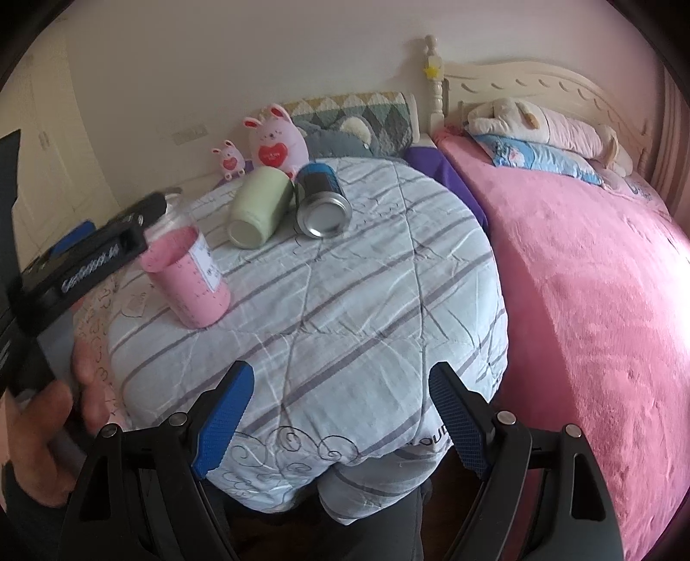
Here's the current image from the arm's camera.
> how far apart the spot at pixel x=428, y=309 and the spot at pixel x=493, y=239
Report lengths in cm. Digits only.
50.2
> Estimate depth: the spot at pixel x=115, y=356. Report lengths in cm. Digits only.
23.9
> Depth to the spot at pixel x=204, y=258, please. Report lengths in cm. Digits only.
22.2
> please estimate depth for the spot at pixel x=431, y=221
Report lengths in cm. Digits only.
32.1
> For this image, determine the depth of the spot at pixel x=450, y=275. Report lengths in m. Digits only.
0.254
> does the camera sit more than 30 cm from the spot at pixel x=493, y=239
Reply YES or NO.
YES.
